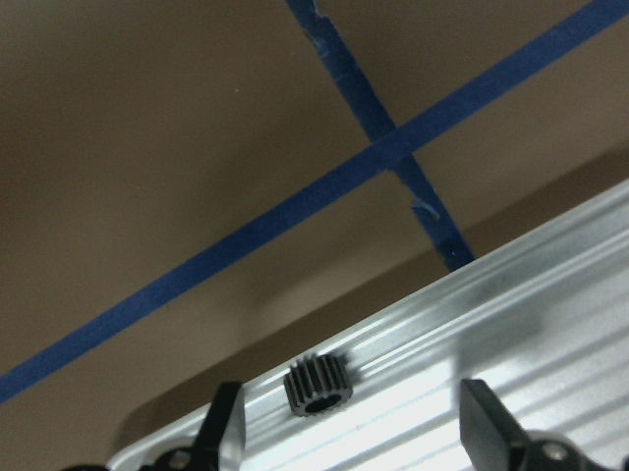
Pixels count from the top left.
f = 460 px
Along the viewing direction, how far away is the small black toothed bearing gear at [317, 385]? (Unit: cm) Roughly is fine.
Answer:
15 cm
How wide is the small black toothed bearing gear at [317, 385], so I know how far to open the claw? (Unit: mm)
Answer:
20 mm
